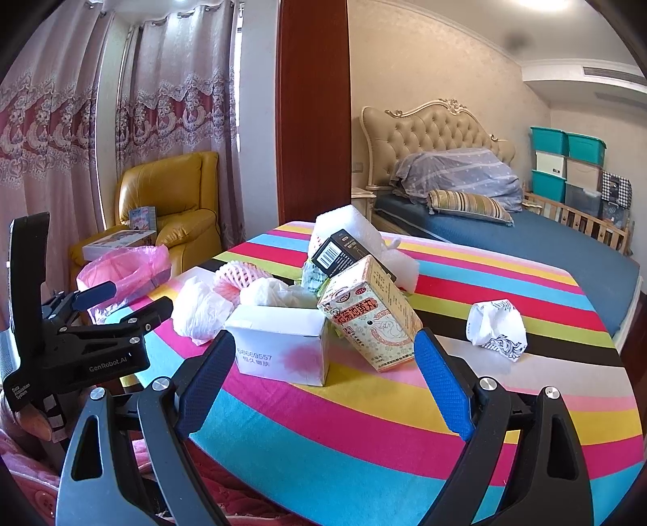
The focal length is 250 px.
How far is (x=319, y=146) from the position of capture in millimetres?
802

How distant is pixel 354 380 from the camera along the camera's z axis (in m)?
0.22

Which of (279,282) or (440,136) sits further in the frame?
(440,136)

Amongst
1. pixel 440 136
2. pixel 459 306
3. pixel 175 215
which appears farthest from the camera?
pixel 440 136

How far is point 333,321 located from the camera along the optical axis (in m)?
0.21

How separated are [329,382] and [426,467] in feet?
0.40

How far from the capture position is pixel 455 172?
1611 mm

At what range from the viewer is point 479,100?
1920mm

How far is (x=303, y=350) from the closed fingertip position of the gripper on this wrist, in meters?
0.08

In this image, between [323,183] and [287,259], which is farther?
[323,183]

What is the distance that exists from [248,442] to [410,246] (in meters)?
0.49

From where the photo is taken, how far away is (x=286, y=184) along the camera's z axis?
0.83 meters

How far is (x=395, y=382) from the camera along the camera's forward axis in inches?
8.39

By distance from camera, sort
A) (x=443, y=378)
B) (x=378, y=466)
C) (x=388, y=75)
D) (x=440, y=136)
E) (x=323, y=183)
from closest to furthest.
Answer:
(x=443, y=378)
(x=378, y=466)
(x=323, y=183)
(x=388, y=75)
(x=440, y=136)

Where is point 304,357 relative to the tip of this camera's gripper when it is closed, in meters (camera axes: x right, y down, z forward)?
(-0.019, 0.039, 0.071)

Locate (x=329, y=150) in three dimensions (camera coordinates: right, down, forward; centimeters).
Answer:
(1.4, -41.3, 81.5)

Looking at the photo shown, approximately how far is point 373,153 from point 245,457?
214.7 centimetres

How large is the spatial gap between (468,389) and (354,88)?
228.9 centimetres

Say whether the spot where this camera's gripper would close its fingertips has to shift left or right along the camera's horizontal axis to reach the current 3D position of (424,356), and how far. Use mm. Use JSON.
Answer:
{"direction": "right", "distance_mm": 45}

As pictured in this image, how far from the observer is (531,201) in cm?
237.7

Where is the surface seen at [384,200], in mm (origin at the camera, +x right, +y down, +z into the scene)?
(462, -531, 1876)

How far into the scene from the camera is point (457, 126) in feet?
6.26

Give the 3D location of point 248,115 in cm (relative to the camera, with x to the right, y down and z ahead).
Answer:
(-51.5, -101.7, 139.0)

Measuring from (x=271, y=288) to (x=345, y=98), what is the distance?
2.685 feet

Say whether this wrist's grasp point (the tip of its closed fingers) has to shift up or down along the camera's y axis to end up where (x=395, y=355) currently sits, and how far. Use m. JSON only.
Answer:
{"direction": "down", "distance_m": 0.042}

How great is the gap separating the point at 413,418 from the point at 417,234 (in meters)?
1.47

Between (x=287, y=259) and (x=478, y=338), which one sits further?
(x=287, y=259)
